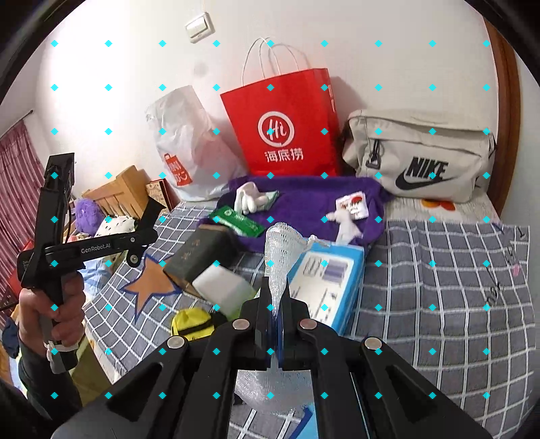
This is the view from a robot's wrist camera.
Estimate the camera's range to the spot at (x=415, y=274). ~24.2 cm
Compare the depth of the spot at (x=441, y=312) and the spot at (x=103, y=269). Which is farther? the spot at (x=103, y=269)
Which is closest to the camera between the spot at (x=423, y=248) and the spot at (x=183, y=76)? the spot at (x=423, y=248)
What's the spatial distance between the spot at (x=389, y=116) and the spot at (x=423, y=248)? ~25.4 cm
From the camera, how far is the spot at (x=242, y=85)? ~47.3 cm
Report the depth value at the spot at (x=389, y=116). ~31.4 cm
